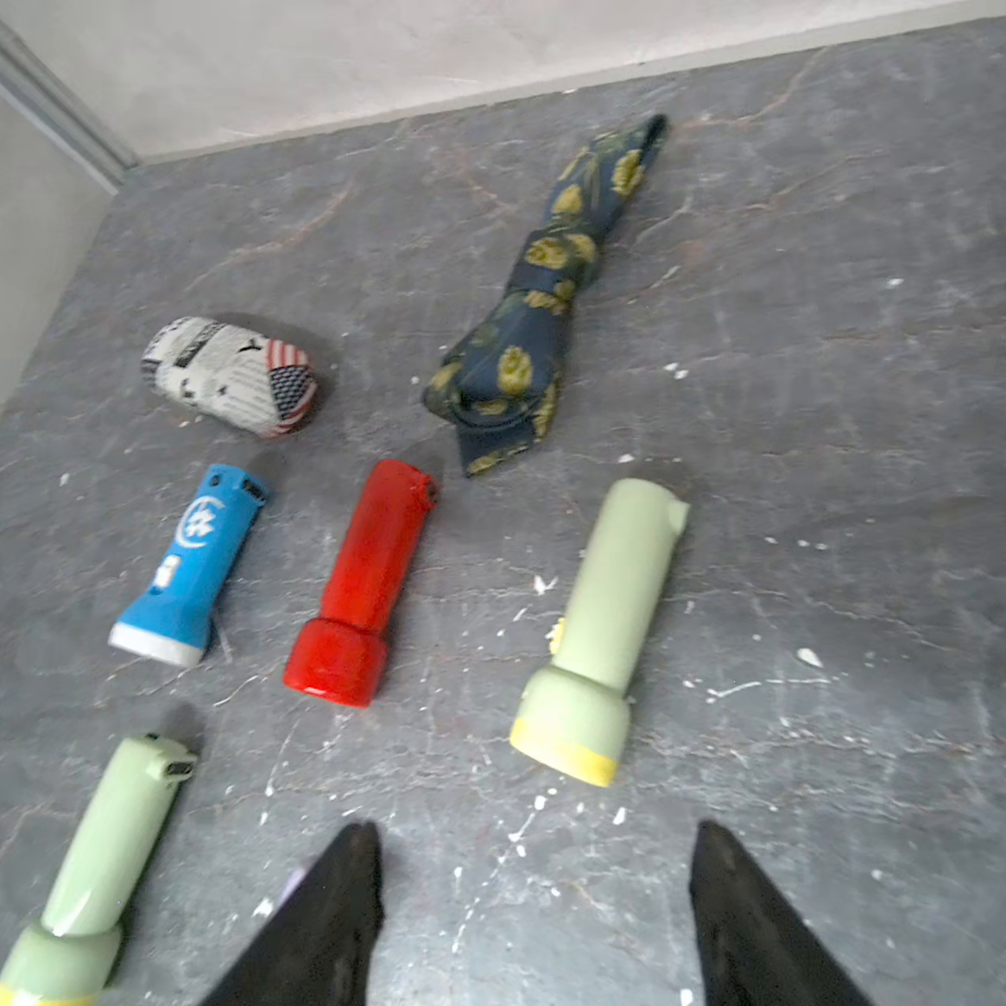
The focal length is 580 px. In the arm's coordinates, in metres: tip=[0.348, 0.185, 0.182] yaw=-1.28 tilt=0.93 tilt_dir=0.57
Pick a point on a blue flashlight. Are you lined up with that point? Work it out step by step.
Blue flashlight: pixel (160, 628)
Going straight down, the gripper lands at: (682, 819)
Offset right in the picture ~ -0.274 m
Offset up in the picture ~ 0.084 m
Picture right, in the arm's axes = (cos(yaw), sin(yaw)) = (cos(-1.28), sin(-1.28)) = (0.287, -0.958)
Picture up, in the arm's axes = (-sin(yaw), cos(yaw)) = (0.958, 0.287)
Move = offset right * picture right + offset up * picture up = -0.274 * (0.287, -0.958) + 0.084 * (0.958, 0.287) = (0.002, 0.287) m
New position = tip + move = (0.348, 0.185) + (0.002, 0.287) = (0.350, 0.472) m
Length of the move = sqrt(0.002**2 + 0.287**2) = 0.287 m
Lined up (within 0.02 m)? 0.287 >= 0.02, so no
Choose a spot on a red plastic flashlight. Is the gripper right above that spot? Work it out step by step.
Red plastic flashlight: pixel (338, 656)
Going straight down, the gripper lands at: (682, 819)
Offset right in the picture ~ -0.152 m
Offset up in the picture ~ 0.063 m
Picture right, in the arm's axes = (cos(yaw), sin(yaw)) = (cos(-1.28), sin(-1.28)) = (0.287, -0.958)
Picture up, in the arm's axes = (-sin(yaw), cos(yaw)) = (0.958, 0.287)
Move = offset right * picture right + offset up * picture up = -0.152 * (0.287, -0.958) + 0.063 * (0.958, 0.287) = (0.017, 0.164) m
New position = tip + move = (0.348, 0.185) + (0.017, 0.164) = (0.365, 0.349) m
Length of the move = sqrt(0.017**2 + 0.164**2) = 0.165 m
Lined up (within 0.02 m)? 0.165 >= 0.02, so no
